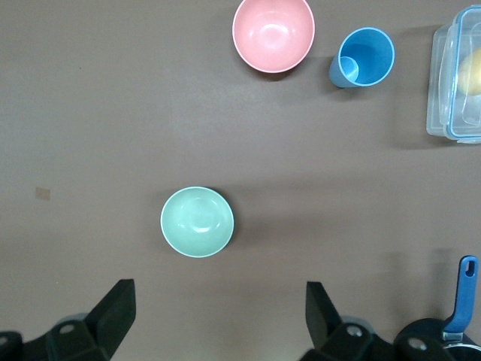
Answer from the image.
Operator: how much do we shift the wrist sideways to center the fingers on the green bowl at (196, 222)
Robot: left 0.076 m
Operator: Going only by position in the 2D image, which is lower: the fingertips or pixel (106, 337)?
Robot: pixel (106, 337)
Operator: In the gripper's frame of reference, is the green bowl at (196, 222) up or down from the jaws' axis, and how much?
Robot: down 0.070 m
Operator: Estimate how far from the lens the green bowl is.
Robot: 0.577 m
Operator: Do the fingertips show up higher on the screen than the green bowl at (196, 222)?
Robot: no
